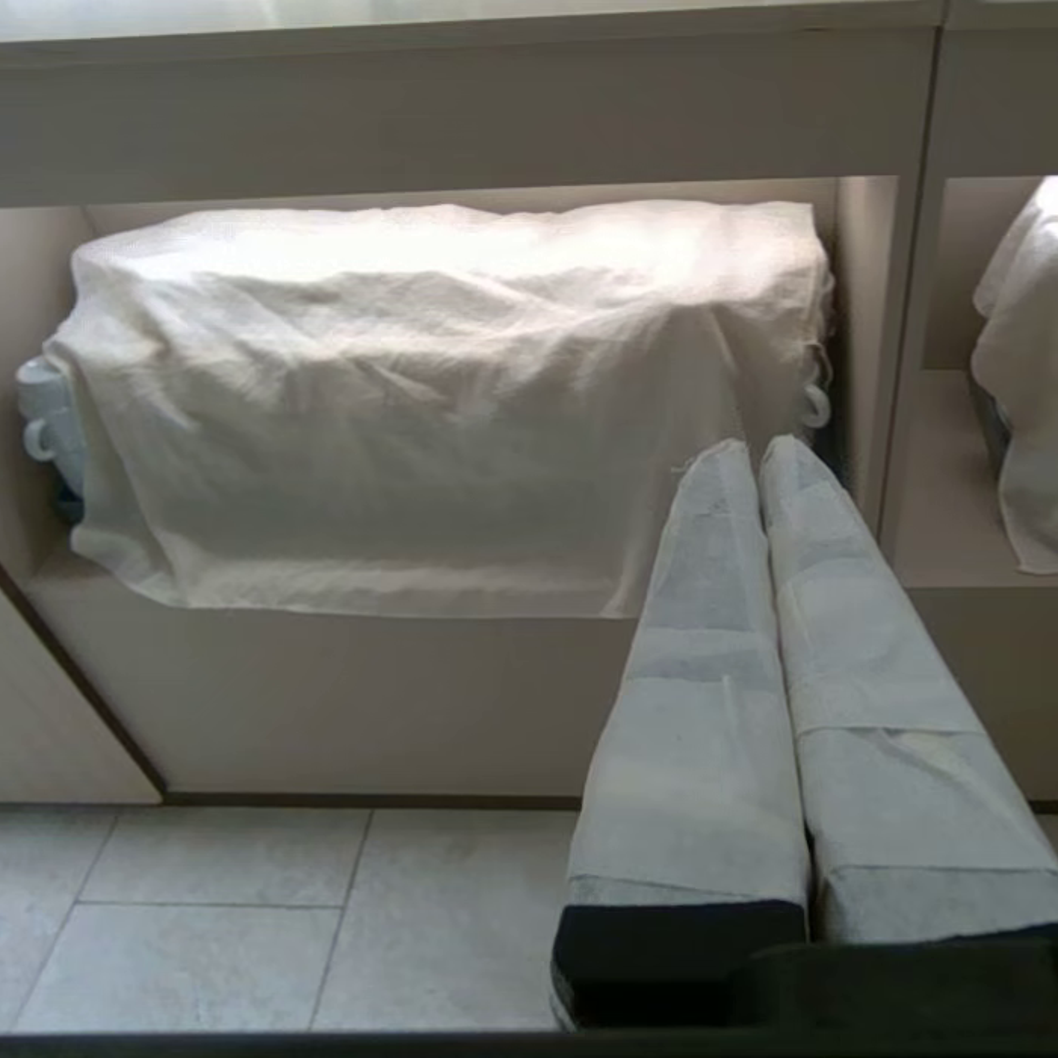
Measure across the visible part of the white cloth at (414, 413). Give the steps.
Physical size ≈ 67.5 cm
Opposite edges: (82, 420), (804, 405)
Apparent size = √((804 − 82)² + (420 − 405)²) = 722 px
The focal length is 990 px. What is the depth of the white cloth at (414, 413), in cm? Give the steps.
Depth = focal length × physical size / apparent size = 990 × 67.5 / 722 = 92.6 cm
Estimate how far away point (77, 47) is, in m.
0.59
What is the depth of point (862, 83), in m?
0.59
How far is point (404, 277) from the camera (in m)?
0.93
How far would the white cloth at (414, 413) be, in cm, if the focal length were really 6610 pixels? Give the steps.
Depth = focal length × physical size / apparent size = 6610 × 67.5 / 722 = 618.0 cm
